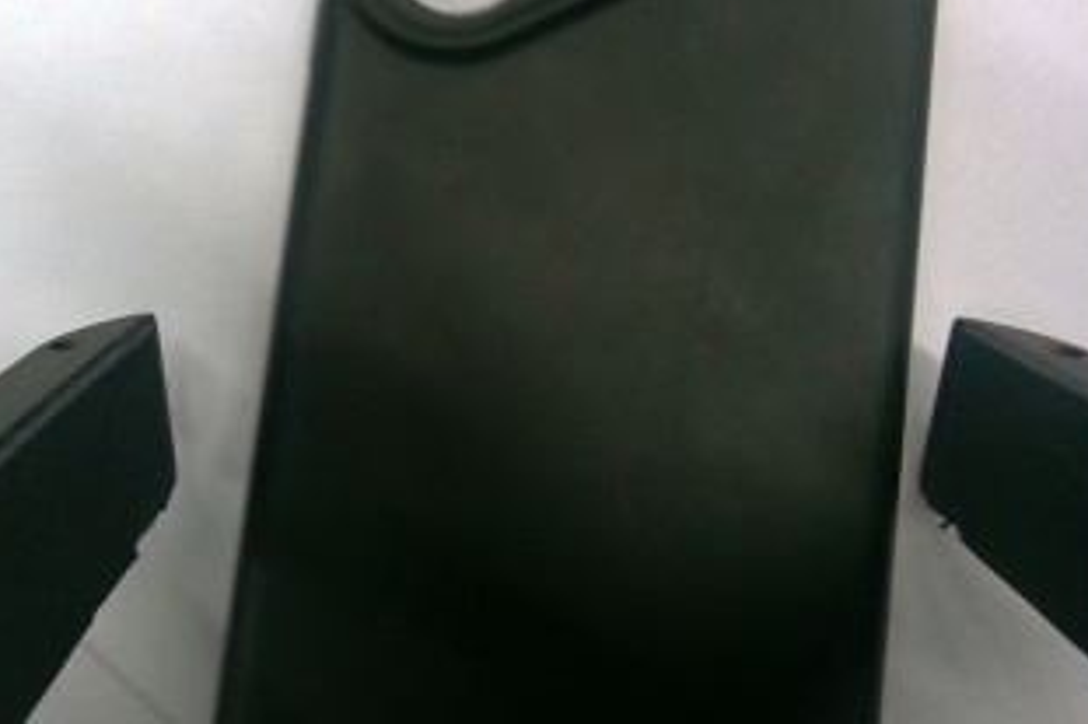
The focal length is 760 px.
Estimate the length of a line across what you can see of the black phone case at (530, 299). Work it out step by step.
Physical span ≈ 8.2 cm
Opposite edges: (280, 280), (908, 330)
Span in pixels = √((908 - 280)² + (330 - 280)²) = 630 px
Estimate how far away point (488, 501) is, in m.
0.090
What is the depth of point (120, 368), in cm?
7.6
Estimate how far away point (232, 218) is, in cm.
10.5
